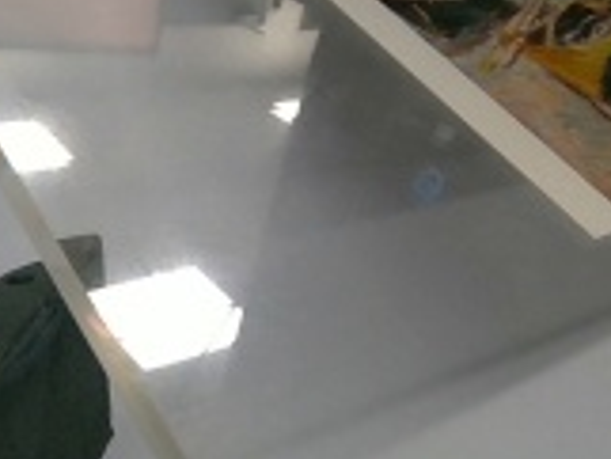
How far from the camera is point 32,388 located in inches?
2.94

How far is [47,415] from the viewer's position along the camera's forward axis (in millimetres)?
78

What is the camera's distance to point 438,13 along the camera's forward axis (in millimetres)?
183

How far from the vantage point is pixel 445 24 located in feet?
0.589

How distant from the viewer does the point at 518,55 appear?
18.0cm

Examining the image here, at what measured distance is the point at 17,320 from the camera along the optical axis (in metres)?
0.077

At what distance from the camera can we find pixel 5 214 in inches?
5.71

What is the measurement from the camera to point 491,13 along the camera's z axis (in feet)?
0.632
